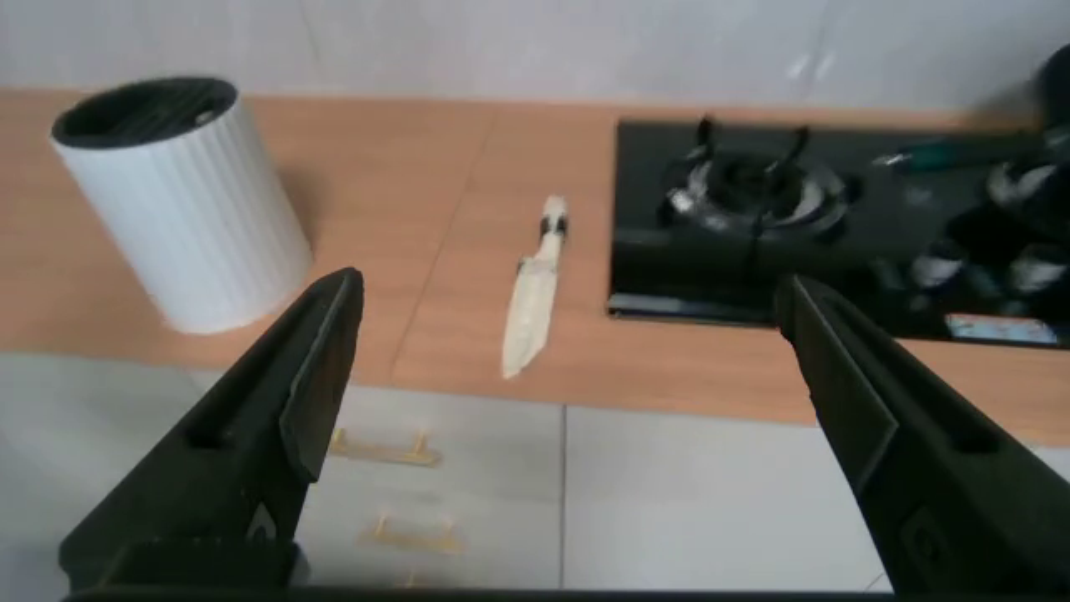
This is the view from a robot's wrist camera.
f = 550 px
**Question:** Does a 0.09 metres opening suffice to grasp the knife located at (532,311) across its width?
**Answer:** Yes

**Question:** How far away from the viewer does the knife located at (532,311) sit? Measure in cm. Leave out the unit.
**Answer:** 52.8

